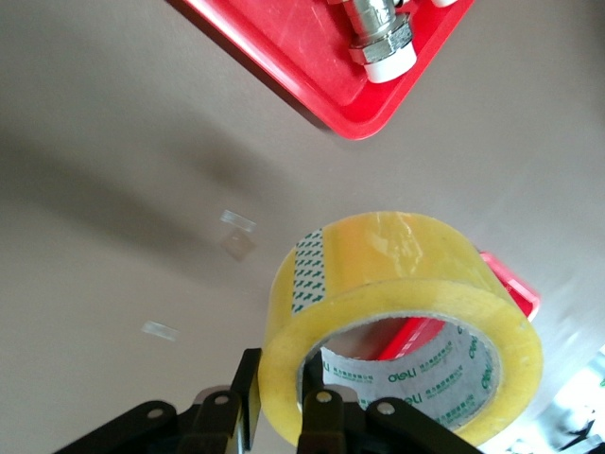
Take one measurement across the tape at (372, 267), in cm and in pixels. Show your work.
Actual size ≈ 9.3 cm
Edges: (267, 327), (532, 329)
Size in pixels = sqrt((532 - 267)^2 + (329 - 327)^2) = 265 px
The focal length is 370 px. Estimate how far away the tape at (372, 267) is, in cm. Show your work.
Depth = focal length * actual size / size in pixels = 370 * 9.3 / 265 = 13.0 cm
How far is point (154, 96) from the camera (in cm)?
26.3
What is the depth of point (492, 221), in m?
0.507
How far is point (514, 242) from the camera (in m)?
0.556
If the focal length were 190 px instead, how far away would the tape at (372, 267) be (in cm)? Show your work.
Depth = focal length * actual size / size in pixels = 190 * 9.3 / 265 = 6.7 cm
